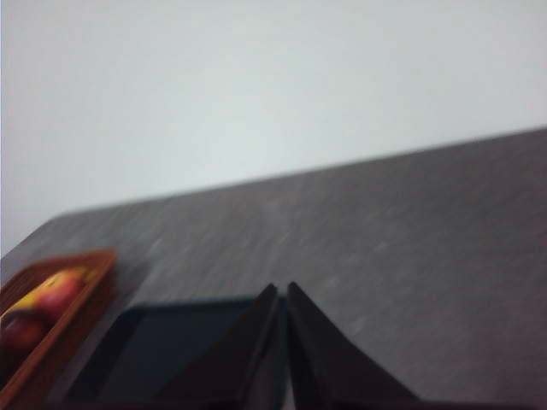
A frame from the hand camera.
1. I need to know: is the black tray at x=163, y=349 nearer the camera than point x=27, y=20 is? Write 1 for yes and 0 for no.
1
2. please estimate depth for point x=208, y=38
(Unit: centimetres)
about 70.5cm
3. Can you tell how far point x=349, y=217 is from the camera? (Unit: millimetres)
about 604mm
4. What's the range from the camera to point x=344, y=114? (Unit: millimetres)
about 720mm
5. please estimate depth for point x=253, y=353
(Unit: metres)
about 0.081m
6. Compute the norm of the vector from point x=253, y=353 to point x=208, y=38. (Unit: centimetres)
about 71.9cm
